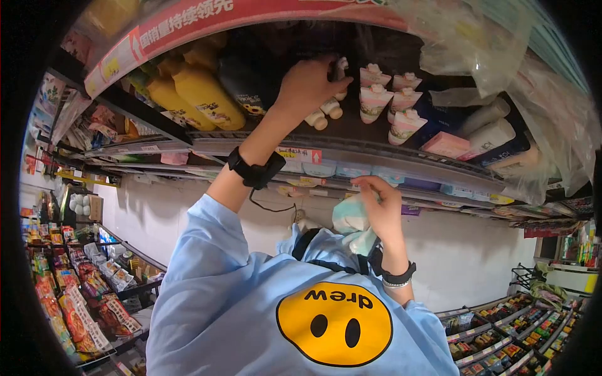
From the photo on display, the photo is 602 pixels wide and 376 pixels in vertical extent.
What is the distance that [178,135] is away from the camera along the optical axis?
365mm

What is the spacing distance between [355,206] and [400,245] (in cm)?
10.1

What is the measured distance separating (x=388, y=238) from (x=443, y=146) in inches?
7.32

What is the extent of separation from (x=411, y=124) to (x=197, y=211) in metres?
0.361

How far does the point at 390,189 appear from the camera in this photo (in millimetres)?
282

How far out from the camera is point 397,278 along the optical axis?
0.304 m

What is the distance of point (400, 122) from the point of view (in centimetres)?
27.3

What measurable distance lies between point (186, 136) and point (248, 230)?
1430mm

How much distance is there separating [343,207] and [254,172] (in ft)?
0.484

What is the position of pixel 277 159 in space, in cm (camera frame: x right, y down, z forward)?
(-6.0, -5.6, 30.6)

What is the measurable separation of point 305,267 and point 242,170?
0.224 m

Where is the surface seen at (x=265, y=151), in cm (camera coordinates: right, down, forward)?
(-6.8, -5.8, 25.7)

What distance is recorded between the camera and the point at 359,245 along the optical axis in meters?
0.328

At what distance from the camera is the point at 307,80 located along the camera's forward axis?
0.222 m

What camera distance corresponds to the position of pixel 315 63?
8.63 inches

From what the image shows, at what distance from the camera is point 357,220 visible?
0.303m

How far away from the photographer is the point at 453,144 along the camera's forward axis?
0.837 feet

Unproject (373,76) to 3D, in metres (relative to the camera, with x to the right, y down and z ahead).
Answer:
(0.093, -0.187, 0.254)
